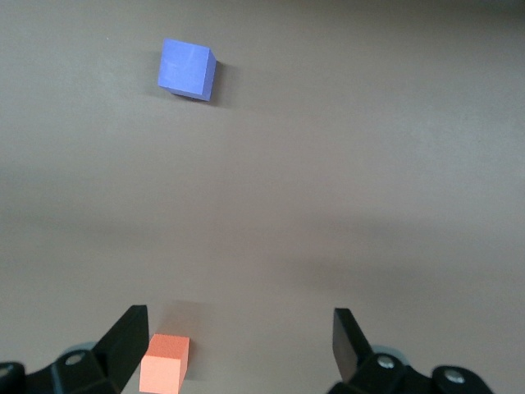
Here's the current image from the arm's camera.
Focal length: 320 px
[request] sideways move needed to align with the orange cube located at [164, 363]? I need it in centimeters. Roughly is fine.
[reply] Best guess: 14cm to the left.
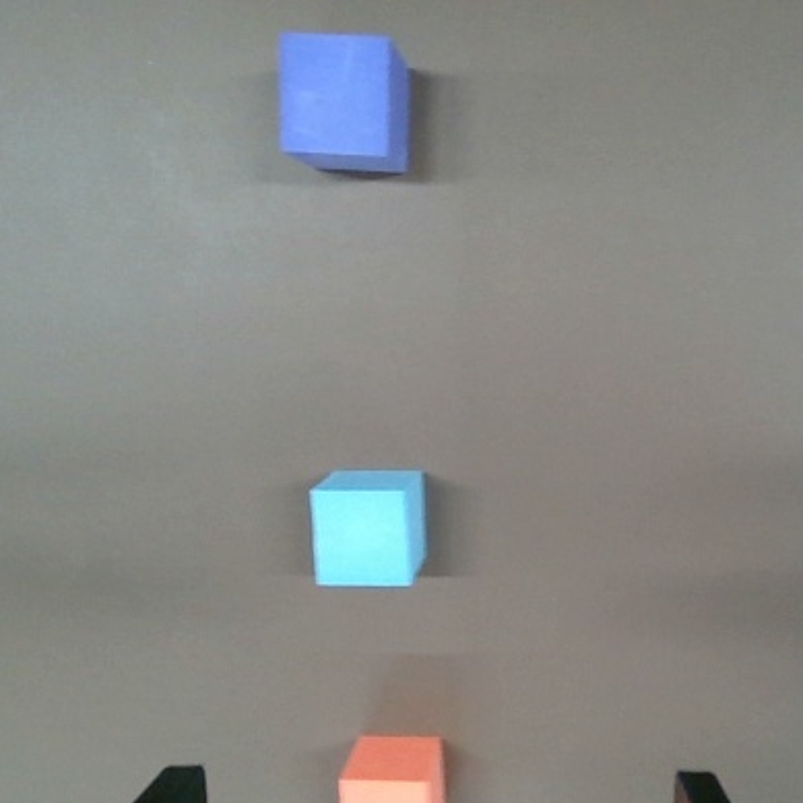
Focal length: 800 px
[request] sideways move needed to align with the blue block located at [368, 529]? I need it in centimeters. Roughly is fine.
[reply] Best guess: 7cm to the left.
